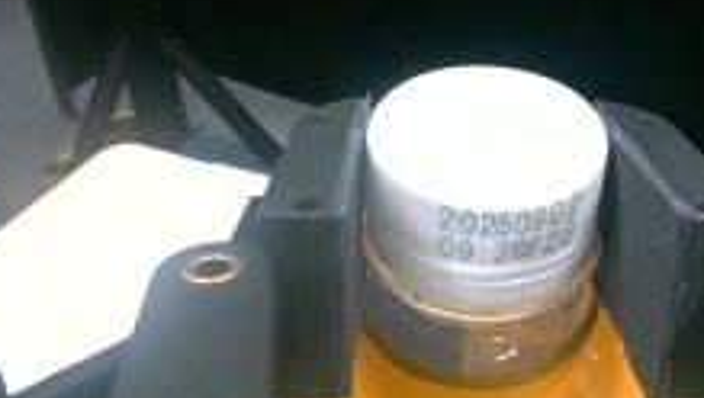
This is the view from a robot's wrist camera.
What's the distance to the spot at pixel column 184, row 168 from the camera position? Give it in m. The camera depth at the spot at pixel column 184, row 168 is 0.529 meters.
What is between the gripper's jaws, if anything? A bottle with a white cap and orange contents is between the jaws.
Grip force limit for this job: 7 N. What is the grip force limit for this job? The grip force limit is 7 N.
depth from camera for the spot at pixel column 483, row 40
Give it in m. The distance from the camera to the spot at pixel column 483, row 40 is 1.167 meters.
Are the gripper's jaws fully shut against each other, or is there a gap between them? There is a gap between the jaws, so the gripper is not fully shut.
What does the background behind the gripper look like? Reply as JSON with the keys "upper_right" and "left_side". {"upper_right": "very dark, almost black", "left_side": "a bright white flat surface, with dark legs and a grey floor behind it"}
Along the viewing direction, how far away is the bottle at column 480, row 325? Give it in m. The range from the camera to the bottle at column 480, row 325 is 0.093 meters.
